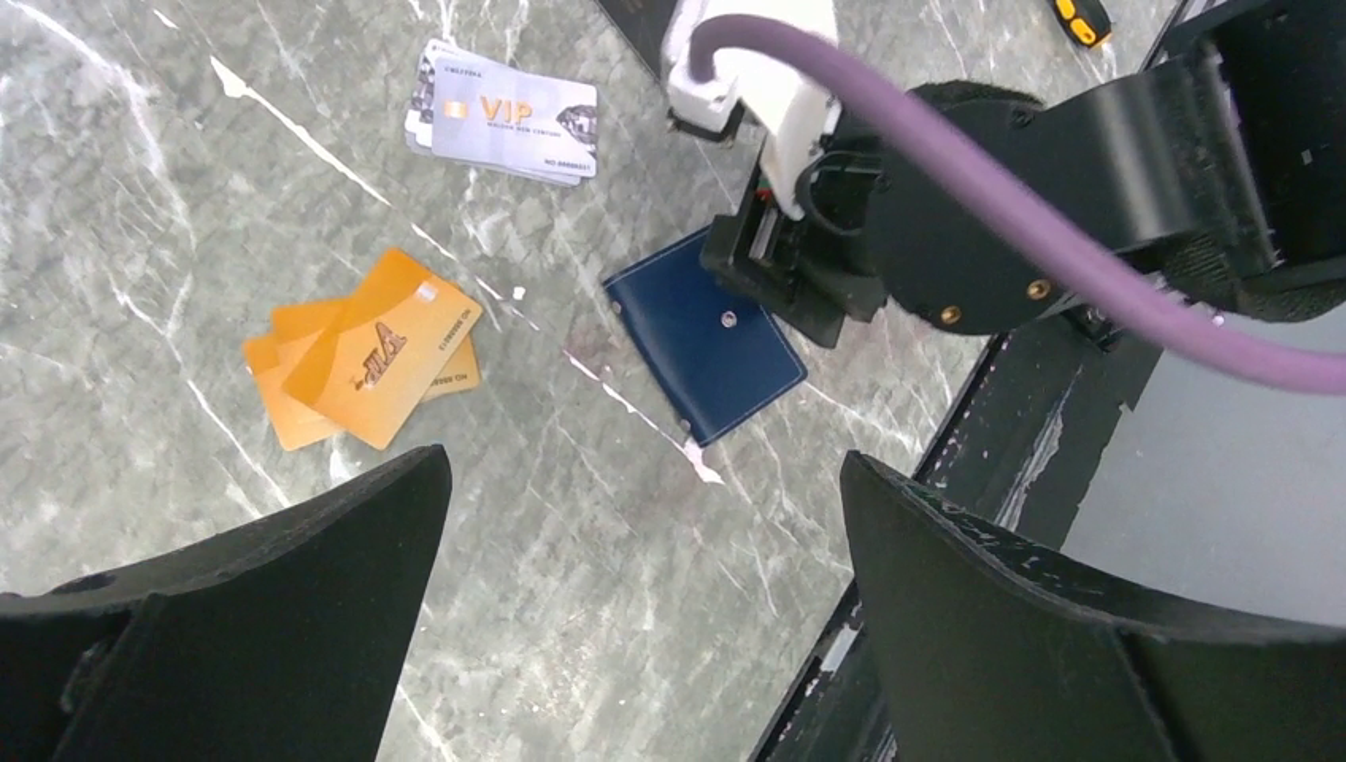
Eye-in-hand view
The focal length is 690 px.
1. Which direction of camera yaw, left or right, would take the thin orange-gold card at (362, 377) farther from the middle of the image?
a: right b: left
a
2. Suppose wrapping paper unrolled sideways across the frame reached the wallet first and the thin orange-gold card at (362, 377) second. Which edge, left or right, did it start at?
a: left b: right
b
